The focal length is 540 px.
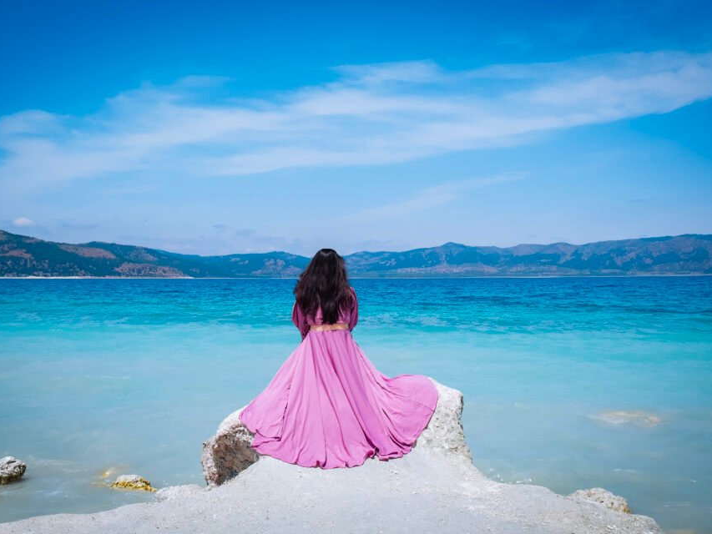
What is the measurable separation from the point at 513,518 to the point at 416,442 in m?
1.39

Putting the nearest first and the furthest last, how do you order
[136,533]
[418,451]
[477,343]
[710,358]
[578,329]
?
[136,533] → [418,451] → [710,358] → [477,343] → [578,329]

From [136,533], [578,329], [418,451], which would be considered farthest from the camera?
[578,329]

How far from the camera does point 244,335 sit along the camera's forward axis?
70.9 feet

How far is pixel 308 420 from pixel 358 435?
19.0 inches

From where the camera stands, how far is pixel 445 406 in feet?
18.1

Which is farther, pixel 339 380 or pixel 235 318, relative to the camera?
pixel 235 318

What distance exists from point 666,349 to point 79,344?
788 inches

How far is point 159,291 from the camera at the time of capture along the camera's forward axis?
219 ft

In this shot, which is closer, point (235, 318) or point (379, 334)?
point (379, 334)

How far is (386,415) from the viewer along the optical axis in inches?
208

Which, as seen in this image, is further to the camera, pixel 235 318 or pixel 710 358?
pixel 235 318

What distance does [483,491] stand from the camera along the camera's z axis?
4.51 m

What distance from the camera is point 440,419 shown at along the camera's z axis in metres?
5.45

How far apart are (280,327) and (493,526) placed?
21.5m

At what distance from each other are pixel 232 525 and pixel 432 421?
234 cm

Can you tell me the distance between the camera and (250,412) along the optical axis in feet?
17.0

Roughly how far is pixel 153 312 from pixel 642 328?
2696 centimetres

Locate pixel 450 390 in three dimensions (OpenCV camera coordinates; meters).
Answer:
(1.03, 1.34, 5.88)

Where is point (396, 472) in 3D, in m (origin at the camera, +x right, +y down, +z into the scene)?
(0.36, 1.81, 4.74)

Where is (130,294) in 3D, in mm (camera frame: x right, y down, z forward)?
(-24729, 3000, 58385)

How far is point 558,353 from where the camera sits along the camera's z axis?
56.2 feet

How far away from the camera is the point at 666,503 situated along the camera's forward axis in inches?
244
